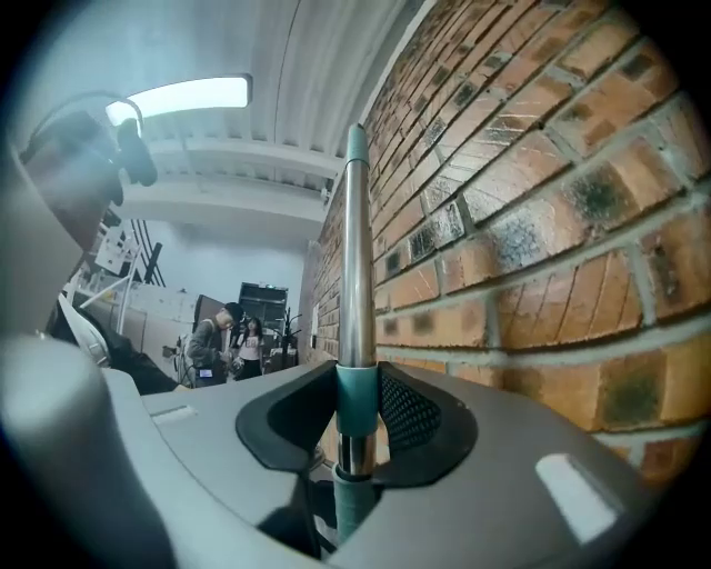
**How far back from the lens is point 236,170? (in m)**
~1.32 meters.

**Which of point 473,248 and point 511,296 is at the front, depth-wise?**
Point 511,296.

**How far away from the viewer does point 254,257 sit? (in m)**
~5.07 meters.

**how much further is point 283,267 than point 258,390 from the cam
(in m)**
~5.24 meters.

**I want to know how far point 283,267 is from point 473,248. (in m)**
~5.78 meters.

**How far off is point 300,210 from whoever took this picture? (in m)**
~1.56 meters.

**If you stretched a string from point 236,170 straight to point 300,210, how long would it be? (in m)**
~0.85 meters.

**What is the true 3D distance from point 254,257 to point 511,296? (in m)**
~6.17 meters.

